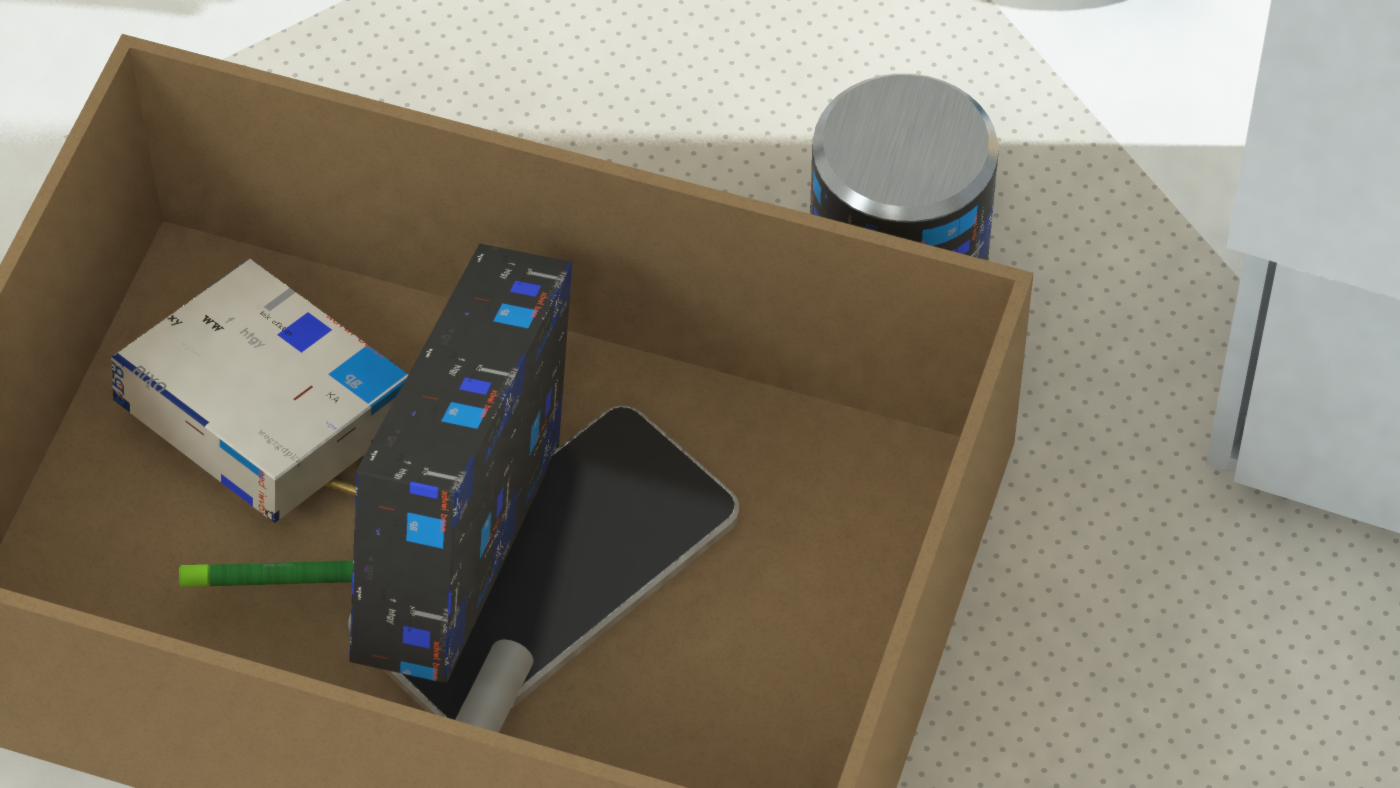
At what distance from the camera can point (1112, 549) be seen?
5.277ft

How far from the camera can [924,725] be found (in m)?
1.563

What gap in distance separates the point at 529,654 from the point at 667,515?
91 millimetres

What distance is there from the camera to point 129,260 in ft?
5.477

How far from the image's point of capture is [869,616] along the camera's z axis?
158.8 cm

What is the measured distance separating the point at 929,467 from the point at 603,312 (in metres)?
0.149

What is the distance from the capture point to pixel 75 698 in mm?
1502

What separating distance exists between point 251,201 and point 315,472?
134 millimetres

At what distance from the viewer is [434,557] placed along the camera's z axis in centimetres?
147.0

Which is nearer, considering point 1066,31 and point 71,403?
point 71,403

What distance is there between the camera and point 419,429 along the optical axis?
1.481 m

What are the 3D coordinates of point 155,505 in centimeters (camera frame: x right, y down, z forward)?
(-22.1, 4.5, 161.8)

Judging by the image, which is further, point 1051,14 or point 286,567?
point 1051,14

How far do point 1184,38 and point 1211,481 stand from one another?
232 millimetres

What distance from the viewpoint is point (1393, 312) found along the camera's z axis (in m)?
1.486

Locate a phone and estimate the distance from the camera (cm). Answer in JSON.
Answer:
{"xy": [589, 550], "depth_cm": 159.6}

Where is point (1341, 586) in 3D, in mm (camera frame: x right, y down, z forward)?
(257, 77, 1598)
